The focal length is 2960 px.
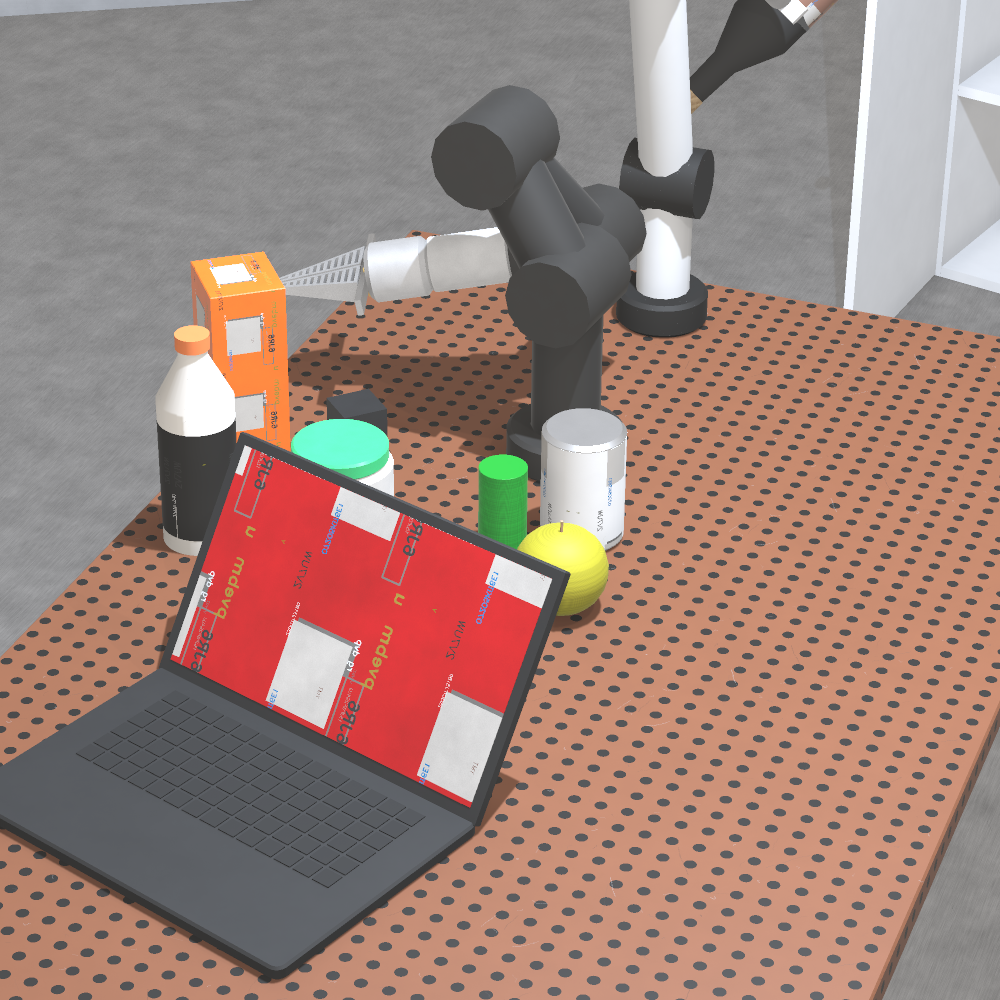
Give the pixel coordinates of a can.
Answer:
(584, 472)

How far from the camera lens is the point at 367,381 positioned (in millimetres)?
2860

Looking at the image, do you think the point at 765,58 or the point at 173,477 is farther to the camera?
the point at 765,58

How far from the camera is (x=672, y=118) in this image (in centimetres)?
281.6

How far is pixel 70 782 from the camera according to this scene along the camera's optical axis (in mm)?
2283

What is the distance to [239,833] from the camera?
2.230 metres

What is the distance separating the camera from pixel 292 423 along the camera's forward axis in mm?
2788

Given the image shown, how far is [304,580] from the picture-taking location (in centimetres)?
235.0

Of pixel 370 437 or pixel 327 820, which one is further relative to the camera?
pixel 370 437

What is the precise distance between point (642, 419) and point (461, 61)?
242.7 cm

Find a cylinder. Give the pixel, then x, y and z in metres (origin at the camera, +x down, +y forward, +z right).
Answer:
(503, 499), at (0.000, 2.550, 0.003)

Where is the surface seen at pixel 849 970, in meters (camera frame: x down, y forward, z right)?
(0.336, 2.119, 0.250)

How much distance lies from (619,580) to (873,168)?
1640 mm

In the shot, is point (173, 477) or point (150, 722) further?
point (173, 477)

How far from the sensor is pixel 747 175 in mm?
4732

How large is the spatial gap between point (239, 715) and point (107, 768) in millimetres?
122

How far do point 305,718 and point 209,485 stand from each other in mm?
301

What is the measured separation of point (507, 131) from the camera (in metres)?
2.563

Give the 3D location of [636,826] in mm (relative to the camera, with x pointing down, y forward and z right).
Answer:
(249, 2261, 104)
